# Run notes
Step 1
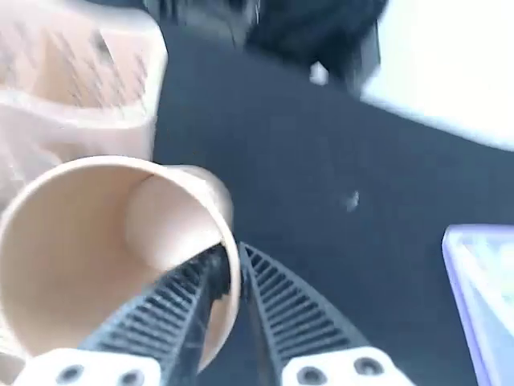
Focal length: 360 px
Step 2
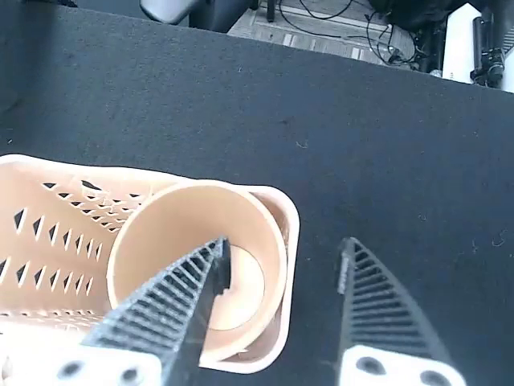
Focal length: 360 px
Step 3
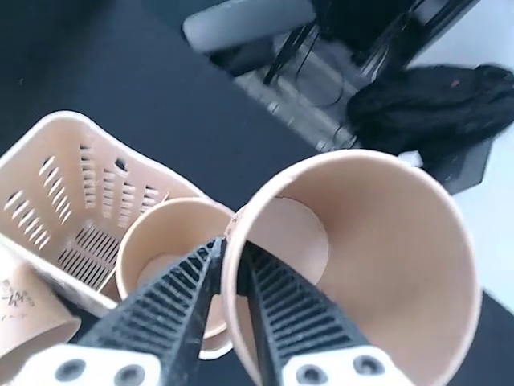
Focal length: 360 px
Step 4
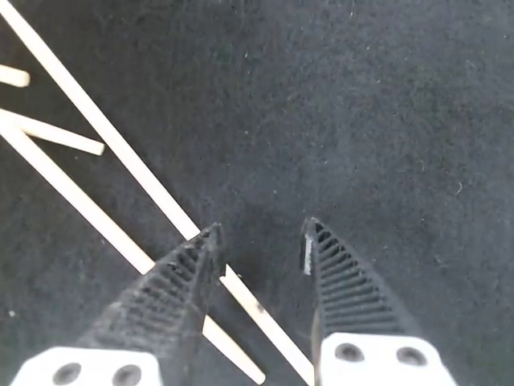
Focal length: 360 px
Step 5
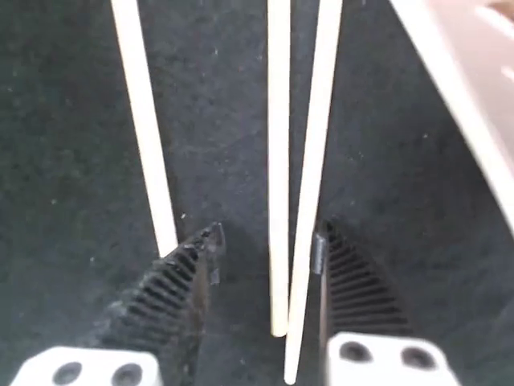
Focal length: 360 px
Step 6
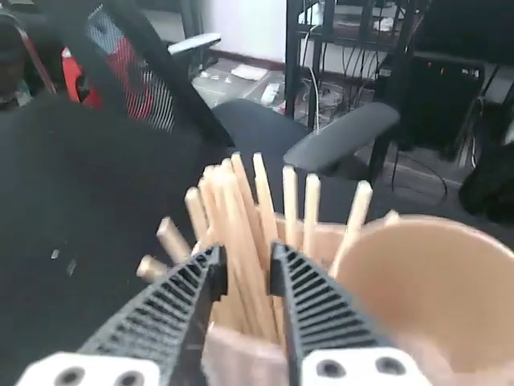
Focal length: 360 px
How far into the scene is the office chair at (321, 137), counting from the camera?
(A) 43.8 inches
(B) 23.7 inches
B
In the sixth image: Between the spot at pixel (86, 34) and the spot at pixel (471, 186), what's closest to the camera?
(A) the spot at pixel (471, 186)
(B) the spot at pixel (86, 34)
B
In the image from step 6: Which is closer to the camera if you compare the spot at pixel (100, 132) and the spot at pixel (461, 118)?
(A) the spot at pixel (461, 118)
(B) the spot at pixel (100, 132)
B
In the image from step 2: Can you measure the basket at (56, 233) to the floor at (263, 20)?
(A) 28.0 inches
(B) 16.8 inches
A
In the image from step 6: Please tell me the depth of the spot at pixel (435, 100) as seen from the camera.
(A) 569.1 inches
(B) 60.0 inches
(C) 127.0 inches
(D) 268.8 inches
B
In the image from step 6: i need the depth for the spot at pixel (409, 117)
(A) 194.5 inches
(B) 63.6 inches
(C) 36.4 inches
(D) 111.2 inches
B
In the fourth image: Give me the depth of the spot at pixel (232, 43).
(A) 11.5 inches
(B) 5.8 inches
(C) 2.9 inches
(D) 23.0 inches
B
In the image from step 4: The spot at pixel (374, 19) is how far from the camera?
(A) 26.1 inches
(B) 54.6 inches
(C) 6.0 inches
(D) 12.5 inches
C
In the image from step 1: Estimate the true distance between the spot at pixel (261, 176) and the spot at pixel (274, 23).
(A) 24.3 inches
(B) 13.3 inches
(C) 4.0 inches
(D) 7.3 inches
A
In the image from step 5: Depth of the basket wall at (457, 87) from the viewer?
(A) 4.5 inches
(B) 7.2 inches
A
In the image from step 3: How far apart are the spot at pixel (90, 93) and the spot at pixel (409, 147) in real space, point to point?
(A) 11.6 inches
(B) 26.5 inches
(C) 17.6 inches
B
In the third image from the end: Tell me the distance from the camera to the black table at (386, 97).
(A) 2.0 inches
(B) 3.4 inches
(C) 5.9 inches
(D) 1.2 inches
C
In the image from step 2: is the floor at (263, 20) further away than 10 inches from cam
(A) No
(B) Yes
B
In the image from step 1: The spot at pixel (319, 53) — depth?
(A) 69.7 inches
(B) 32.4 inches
B
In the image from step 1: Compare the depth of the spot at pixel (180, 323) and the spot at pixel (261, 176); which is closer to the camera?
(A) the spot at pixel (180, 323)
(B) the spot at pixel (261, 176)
A
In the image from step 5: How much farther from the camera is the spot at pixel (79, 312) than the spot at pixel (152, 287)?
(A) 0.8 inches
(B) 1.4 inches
B
